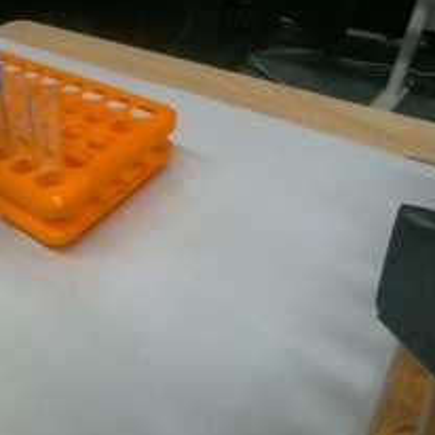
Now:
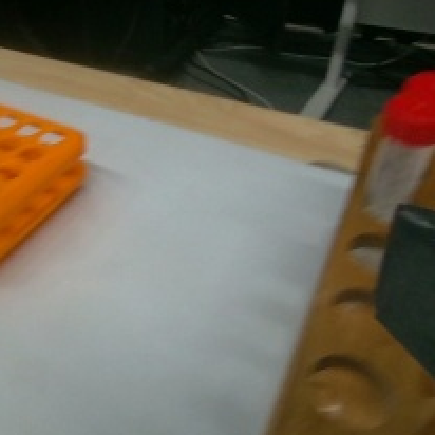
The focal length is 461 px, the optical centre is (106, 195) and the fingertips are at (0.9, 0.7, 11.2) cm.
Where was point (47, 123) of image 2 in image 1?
[138, 98]
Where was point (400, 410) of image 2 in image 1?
out of view
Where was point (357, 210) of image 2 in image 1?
out of view
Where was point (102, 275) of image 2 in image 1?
[189, 251]
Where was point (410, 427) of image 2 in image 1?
out of view
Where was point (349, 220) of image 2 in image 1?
out of view
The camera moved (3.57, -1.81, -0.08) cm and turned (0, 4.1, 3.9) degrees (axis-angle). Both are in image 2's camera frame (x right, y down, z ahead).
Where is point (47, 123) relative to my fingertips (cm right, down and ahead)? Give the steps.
Same point in image 1: (138, 98)
Lens distortion: small
With the camera's turn undone = (138, 98) rotated by (0, -4.1, -3.9) degrees = (98, 97)
Parallax in x = 98 - 47 = 51 px
Pixels from centre = 98 - 106 = -8 px
Depth = (focal length * move right - pixels from centre * move ahead) / parallax = (461 * 3.57 - (-8) * (-0.08)) / 51 = (1645.77 - 0.64) / 51 = 1645.13 / 51 = 32.3 cm
Right of the camera = (x - centre x) * depth / focal length = (47 - 106) * 32.3 / 461 = -4.1 cm
Down from the camera = (y - centre y) * depth / focal length = (123 - 195) * 32.3 / 461 = -5.0 cm
From the fingertips = (right, down, depth) - fingertips = (-4.1, -5.0, 32.3) - (0.9, 0.7, 11.2) = (-5.0, -5.7, 21.1) cm
Is that point where the fingertips would close? no
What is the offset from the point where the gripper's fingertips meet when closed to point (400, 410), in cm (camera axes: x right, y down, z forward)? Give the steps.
Same point in image 1: out of view, so can't triangulate
Depth ≈ 12.9 cm
Right of the camera = (x - centre x) * depth / focal length = (400 - 106) * 12.9 / 461 = 8.2 cm
Down from the camera = (y - centre y) * depth / focal length = (410 - 195) * 12.9 / 461 = 6.0 cm
From the fingertips = (right, down, depth) - fingertips = (8.2, 6.0, 12.9) - (0.9, 0.7, 11.2) = (7.3, 5.3, 1.7) cm
Is that point where the fingertips would close? no
